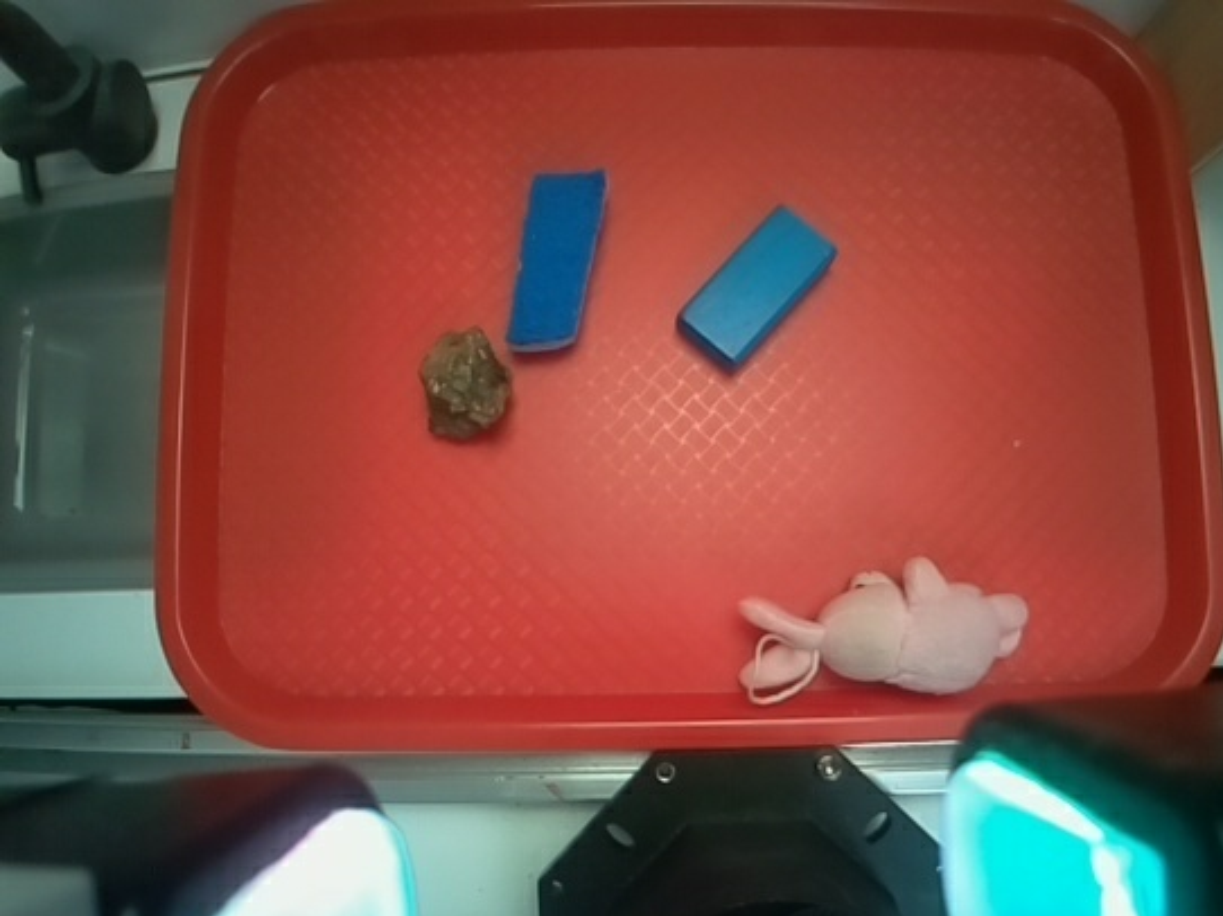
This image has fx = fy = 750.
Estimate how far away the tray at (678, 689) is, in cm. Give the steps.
Real span ~ 40.7 cm
Opposite edges: (165, 375), (1212, 375)
Apparent span = 1212 - 165 = 1047 px
Distance from the camera = focal length * real span / apparent span = 750 * 40.7 / 1047 = 29.2 cm
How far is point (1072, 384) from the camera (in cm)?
29.6
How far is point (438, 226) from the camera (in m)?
0.294
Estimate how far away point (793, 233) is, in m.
0.286
